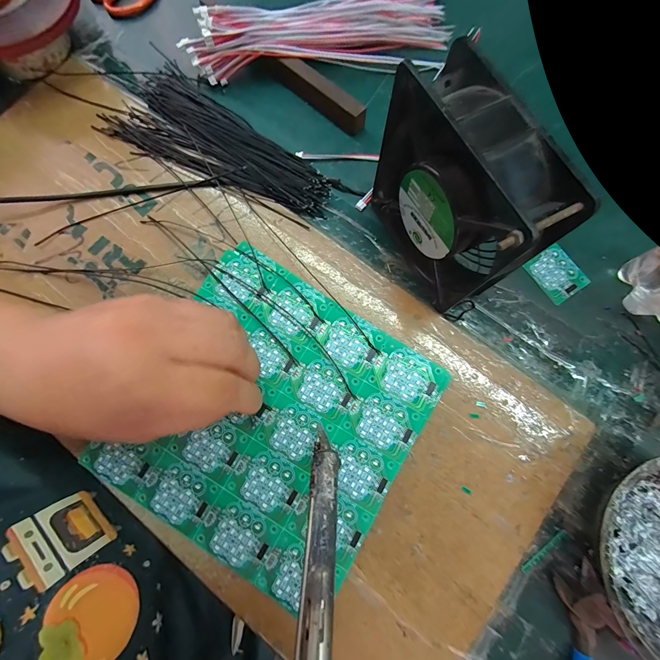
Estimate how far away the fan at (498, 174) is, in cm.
19.7
